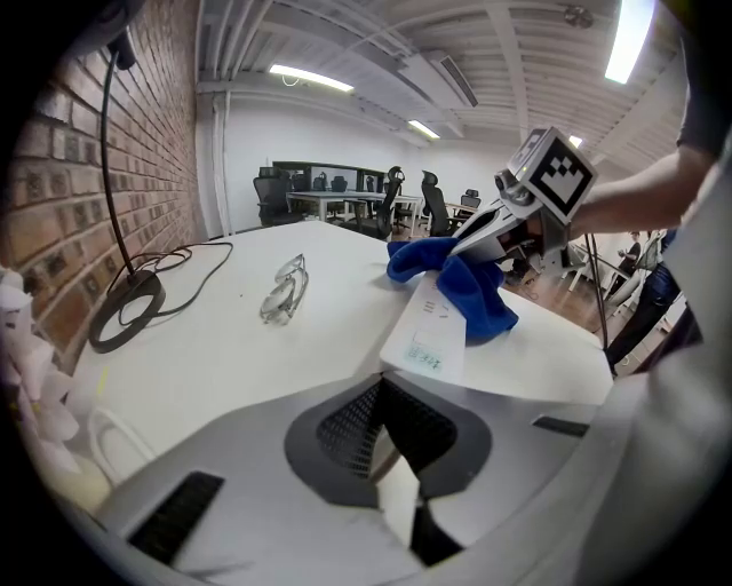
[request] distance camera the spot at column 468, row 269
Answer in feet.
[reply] 0.6 feet
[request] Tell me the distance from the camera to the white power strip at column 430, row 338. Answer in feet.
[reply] 0.4 feet
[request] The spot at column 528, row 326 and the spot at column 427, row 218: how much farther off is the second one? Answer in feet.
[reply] 12.3 feet
